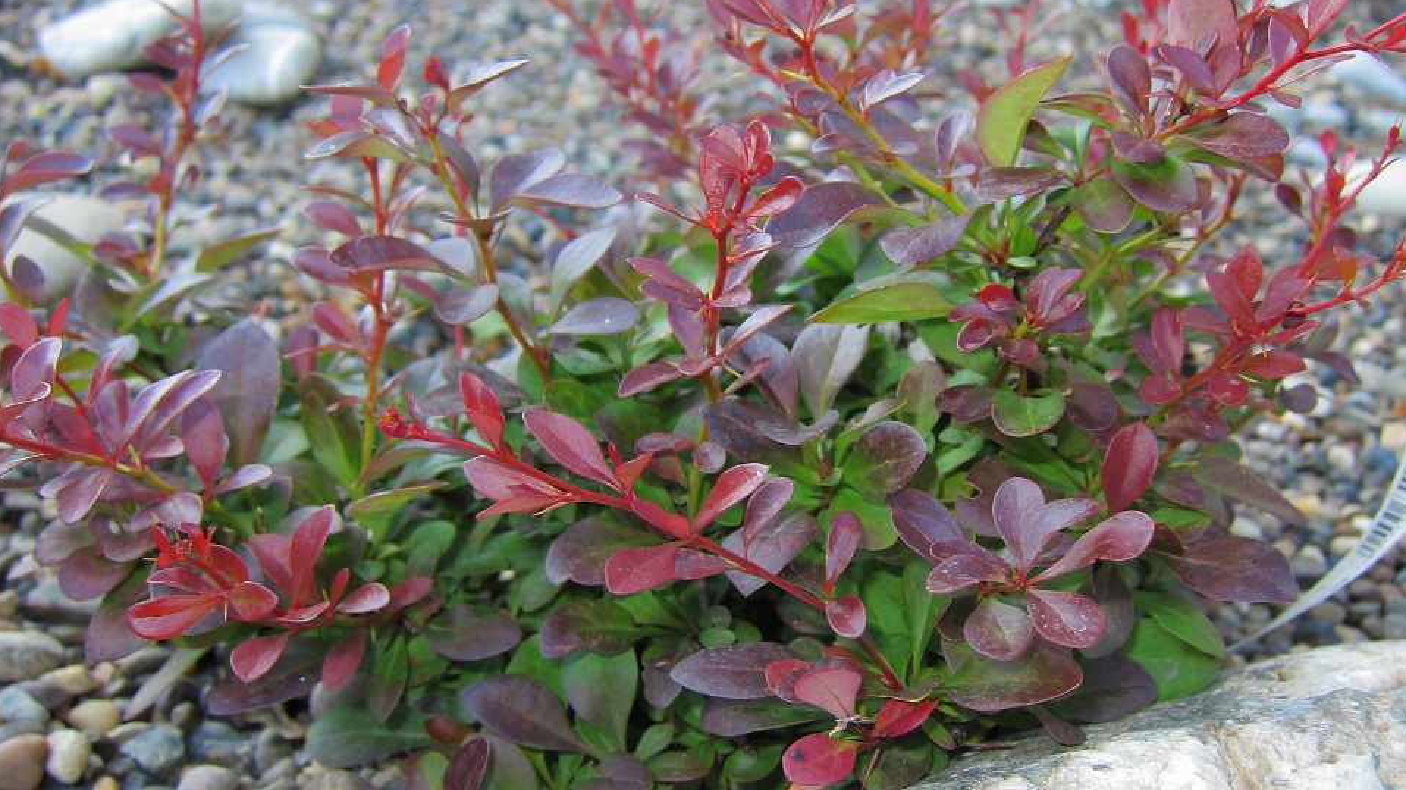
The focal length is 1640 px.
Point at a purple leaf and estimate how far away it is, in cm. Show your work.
Position in the image: (244, 385)
Endpoints: (239, 320), (250, 463)
Apparent span = sqrt((250 - 239)^2 + (463 - 320)^2) = 143 px
Physical span: about 4.3 cm
Distance = focal length * physical span / apparent span = 1640 * 4.3 / 143 = 49.3 cm
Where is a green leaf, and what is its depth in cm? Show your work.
Position in the image: (888, 304)
Endpoints: (812, 316), (947, 300)
Apparent span = sqrt((947 - 812)^2 + (316 - 300)^2) = 136 px
Physical span: about 3.6 cm
Distance = focal length * physical span / apparent span = 1640 * 3.6 / 136 = 43.4 cm
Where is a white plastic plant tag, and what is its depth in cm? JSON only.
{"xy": [1387, 520], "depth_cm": 51.0}
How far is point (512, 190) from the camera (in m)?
0.450
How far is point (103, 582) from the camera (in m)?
0.466
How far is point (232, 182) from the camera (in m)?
0.795
